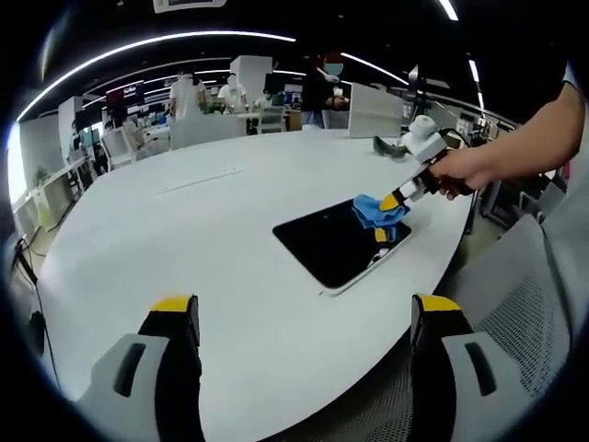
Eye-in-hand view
Estimate depth: pixel x=284, y=364. Answer in a sentence. The camera sees pixel x=284, y=364 at a depth of 166 mm.
Estimate depth: pixel x=354, y=302. Answer in a sentence. The camera sees pixel x=354, y=302 at a depth of 235 mm.
Estimate depth: pixel x=318, y=175. Answer in a sentence. The camera sees pixel x=318, y=175 at a depth of 600 mm.
Estimate depth: pixel x=268, y=358. Answer in a sentence. The camera sees pixel x=268, y=358 at a depth of 170 mm.
Estimate depth: pixel x=250, y=142. Answer in a sentence. The camera sees pixel x=250, y=142 at a depth of 1031 mm.
